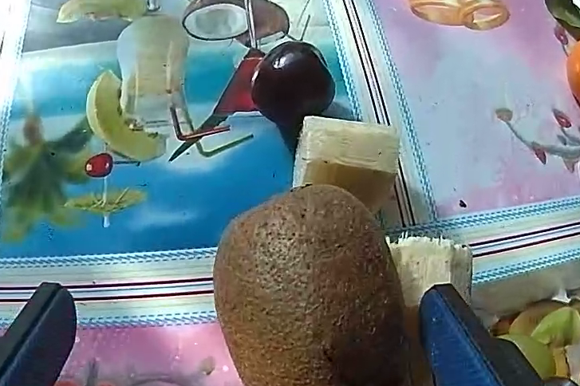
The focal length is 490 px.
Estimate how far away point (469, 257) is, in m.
0.12
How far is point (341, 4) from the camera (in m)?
0.20
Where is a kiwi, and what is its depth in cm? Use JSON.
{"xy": [307, 290], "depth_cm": 9.9}
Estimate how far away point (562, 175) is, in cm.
16.8
